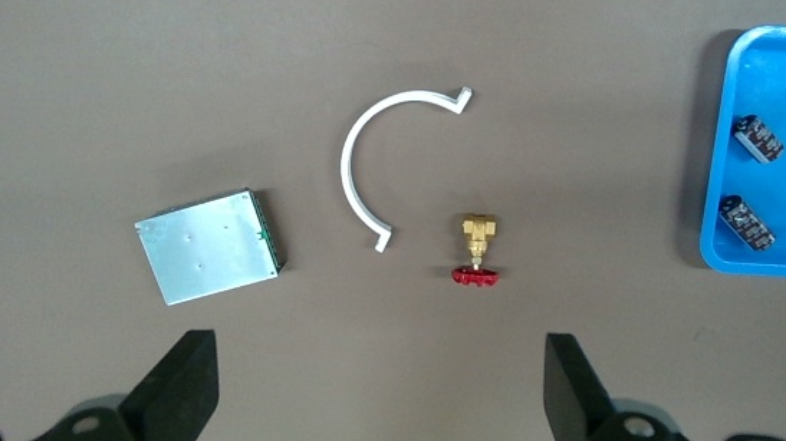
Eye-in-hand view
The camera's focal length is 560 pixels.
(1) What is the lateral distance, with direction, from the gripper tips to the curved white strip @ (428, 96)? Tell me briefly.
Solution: 23 mm to the right to line up with the curved white strip @ (428, 96).
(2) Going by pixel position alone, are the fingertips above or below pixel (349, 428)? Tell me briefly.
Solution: In the picture, the fingertips are above pixel (349, 428).
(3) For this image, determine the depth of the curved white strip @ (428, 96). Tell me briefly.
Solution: Maybe 580 mm.
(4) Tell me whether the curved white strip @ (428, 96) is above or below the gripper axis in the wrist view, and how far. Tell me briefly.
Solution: Jog 83 mm up.
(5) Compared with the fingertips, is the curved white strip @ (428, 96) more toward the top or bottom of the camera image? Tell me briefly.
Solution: The curved white strip @ (428, 96) is closer to the top edge than the fingertips.
